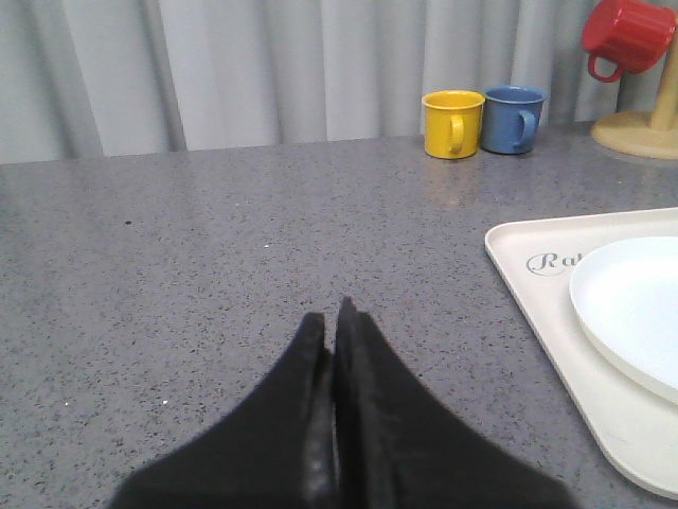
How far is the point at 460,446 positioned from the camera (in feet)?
0.220

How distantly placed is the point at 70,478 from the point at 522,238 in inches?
15.14

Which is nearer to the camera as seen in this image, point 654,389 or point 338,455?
point 338,455

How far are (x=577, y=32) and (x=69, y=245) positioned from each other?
0.671 m

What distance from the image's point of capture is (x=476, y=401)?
0.317 meters

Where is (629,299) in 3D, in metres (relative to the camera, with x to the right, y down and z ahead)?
(0.212, 0.050, 0.384)

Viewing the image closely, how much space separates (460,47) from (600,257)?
1.270 ft

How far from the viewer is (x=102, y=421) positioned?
1.052 feet

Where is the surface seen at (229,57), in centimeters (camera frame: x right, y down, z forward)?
(-14.3, -22.3, 67.4)

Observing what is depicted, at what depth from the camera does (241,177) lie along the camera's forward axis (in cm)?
64.1

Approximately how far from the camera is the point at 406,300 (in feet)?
1.332

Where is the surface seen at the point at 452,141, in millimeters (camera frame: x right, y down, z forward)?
(136, -107, 625)

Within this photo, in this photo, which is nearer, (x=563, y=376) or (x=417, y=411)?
(x=417, y=411)

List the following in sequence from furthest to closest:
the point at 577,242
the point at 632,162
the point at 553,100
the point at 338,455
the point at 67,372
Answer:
the point at 553,100 > the point at 632,162 > the point at 577,242 > the point at 67,372 > the point at 338,455

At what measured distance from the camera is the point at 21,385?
1.154ft

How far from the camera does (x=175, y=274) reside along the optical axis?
46.0cm

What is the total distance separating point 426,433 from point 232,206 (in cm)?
52.0

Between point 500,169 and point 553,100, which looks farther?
point 553,100

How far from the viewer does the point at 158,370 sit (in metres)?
0.356

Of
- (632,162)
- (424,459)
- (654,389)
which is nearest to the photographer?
(424,459)

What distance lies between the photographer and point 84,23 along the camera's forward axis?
64.6 cm

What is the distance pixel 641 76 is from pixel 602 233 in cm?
38.4

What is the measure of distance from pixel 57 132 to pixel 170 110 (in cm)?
15.6
